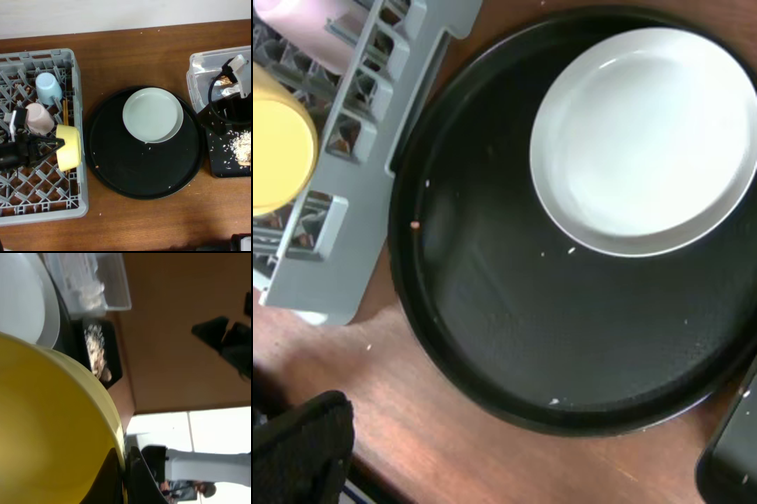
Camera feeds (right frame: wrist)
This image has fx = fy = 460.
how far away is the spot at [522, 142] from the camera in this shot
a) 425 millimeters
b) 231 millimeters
a) 425 millimeters
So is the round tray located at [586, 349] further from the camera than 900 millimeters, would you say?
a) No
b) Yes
a) No
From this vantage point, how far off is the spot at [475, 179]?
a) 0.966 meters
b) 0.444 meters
b) 0.444 meters
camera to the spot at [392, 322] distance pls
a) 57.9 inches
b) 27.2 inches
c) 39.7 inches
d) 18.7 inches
d) 18.7 inches
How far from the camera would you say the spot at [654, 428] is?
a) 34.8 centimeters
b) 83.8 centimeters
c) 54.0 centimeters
a) 34.8 centimeters
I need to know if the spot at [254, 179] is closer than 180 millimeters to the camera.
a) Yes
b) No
b) No
